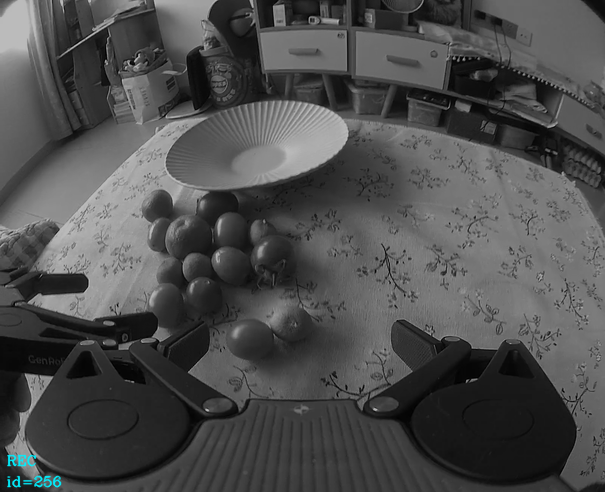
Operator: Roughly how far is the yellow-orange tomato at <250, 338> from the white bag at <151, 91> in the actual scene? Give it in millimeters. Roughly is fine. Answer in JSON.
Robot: {"answer_mm": 1543}
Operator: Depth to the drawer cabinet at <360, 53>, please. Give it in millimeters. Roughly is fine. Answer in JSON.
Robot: {"answer_mm": 842}
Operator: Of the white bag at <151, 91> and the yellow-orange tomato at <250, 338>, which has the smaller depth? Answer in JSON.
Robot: {"answer": "yellow-orange tomato"}
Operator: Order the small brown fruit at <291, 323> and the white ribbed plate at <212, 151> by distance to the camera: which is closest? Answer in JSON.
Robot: {"answer": "small brown fruit"}
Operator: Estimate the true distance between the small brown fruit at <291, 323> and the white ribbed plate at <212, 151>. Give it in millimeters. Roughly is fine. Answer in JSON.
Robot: {"answer_mm": 243}
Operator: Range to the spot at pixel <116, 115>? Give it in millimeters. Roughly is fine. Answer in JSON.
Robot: {"answer_mm": 1349}
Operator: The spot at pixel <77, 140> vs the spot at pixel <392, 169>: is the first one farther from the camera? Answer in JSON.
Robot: {"answer": true}
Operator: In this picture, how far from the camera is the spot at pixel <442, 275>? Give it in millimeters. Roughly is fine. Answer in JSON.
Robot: {"answer_mm": 209}
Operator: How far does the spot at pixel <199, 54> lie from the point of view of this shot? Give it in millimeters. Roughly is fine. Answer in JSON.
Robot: {"answer_mm": 1013}
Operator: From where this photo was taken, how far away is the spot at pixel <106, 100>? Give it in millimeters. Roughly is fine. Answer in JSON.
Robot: {"answer_mm": 1463}
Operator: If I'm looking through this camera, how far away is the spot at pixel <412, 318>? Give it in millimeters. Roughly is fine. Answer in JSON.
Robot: {"answer_mm": 189}
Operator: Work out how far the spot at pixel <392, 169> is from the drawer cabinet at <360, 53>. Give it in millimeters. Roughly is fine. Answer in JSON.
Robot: {"answer_mm": 870}
